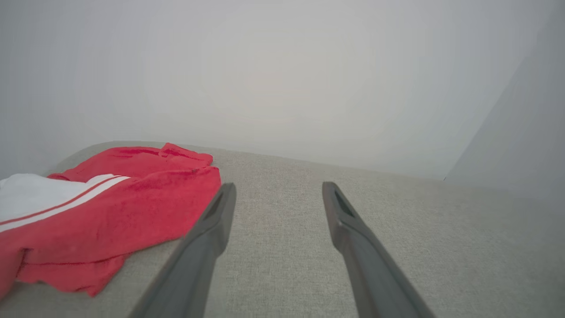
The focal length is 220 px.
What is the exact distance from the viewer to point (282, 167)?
0.387 m

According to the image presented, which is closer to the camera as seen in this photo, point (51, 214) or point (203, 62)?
point (51, 214)

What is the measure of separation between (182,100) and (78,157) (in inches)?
9.65

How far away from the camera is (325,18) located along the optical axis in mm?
469

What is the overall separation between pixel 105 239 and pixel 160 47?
0.434 meters

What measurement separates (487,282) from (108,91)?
0.786 metres

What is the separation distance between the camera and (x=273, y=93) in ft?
1.774

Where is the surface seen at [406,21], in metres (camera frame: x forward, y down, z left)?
(0.484, -0.302, -0.287)

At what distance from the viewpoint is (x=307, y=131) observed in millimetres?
597

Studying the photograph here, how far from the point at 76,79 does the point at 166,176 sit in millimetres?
486

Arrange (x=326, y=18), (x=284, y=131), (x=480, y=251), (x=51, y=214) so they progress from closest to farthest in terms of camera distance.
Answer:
(x=51, y=214)
(x=480, y=251)
(x=326, y=18)
(x=284, y=131)

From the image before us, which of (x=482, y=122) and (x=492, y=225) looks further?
(x=482, y=122)

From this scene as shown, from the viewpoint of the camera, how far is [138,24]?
1.462 ft

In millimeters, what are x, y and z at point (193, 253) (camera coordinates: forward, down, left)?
(69, 32, 28)

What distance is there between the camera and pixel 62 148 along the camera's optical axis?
0.593 meters

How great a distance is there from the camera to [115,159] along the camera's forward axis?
33.4cm

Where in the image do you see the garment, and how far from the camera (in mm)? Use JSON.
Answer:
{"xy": [110, 212], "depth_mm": 200}

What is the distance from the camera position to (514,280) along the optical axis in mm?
251
